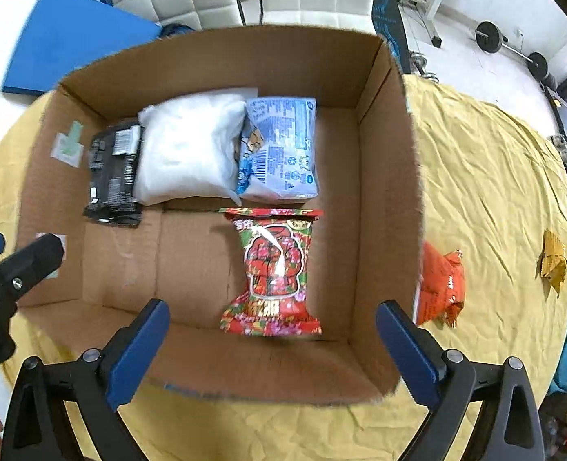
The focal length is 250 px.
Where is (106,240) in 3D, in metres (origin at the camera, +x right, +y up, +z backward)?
(-0.212, -0.012, -0.248)

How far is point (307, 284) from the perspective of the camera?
23.9cm

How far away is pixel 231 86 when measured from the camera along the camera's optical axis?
21.3 centimetres

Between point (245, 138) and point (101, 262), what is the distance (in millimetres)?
225

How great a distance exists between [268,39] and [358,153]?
147 mm

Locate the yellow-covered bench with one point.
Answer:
(490, 181)

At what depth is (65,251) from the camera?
0.712 feet

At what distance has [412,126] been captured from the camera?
0.14m

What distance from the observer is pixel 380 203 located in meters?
0.20

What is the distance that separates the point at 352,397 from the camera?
0.14 metres

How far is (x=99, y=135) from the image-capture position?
24.0 cm

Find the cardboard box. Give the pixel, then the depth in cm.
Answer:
[388, 165], 18.3 cm

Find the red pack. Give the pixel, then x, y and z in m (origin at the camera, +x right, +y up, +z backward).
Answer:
[274, 271], at (-0.008, -0.036, -0.221)

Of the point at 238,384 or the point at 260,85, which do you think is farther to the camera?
the point at 260,85

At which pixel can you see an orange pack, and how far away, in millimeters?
[439, 283], 213 millimeters

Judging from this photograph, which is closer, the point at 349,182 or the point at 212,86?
the point at 212,86

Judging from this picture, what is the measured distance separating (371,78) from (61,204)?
35.6 cm

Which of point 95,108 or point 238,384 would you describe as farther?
point 95,108

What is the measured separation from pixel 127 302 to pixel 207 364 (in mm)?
137

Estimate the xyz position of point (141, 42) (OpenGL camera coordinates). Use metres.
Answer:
(-0.397, 0.541, -0.480)

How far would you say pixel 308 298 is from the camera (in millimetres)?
238
